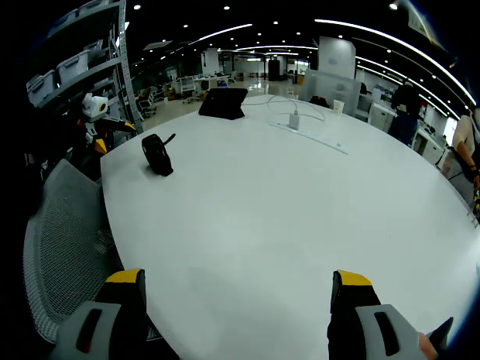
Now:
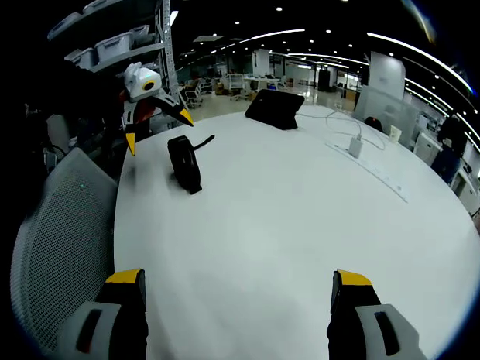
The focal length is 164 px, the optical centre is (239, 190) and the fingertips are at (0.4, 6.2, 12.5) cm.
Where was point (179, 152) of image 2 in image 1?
[153, 146]
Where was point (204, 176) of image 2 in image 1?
[173, 164]
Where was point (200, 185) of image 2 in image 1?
[171, 168]
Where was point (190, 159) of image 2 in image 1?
[161, 149]
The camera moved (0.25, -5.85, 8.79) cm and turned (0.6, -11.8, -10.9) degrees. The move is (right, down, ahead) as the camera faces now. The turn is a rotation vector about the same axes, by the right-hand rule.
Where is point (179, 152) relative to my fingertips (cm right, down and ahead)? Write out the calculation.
In image 1: (153, 146)
Lens distortion: too large to triangulate
Depth by eye: about 28.7 cm
Right of the camera: about -11.2 cm
Down from the camera: about -7.0 cm
From the fingertips = (right, down, depth) - fingertips = (-11.2, -7.0, 28.7) - (0.4, 6.2, 12.5) = (-11.6, -13.2, 16.2) cm
Would the fingertips close on that exact spot? no
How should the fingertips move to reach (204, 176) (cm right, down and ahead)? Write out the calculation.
In image 1: (173, 164)
Lens distortion: too large to triangulate
Depth by eye: about 32.6 cm
Right of the camera = (x - centre x) * depth / focal length = (204 - 239) * 32.6 / 164 = -7.0 cm
Down from the camera = (y - centre y) * depth / focal length = (176 - 190) * 32.6 / 164 = -2.8 cm
From the fingertips = (right, down, depth) - fingertips = (-7.0, -2.8, 32.6) - (0.4, 6.2, 12.5) = (-7.4, -9.0, 20.1) cm
Would the fingertips close on that exact spot? no
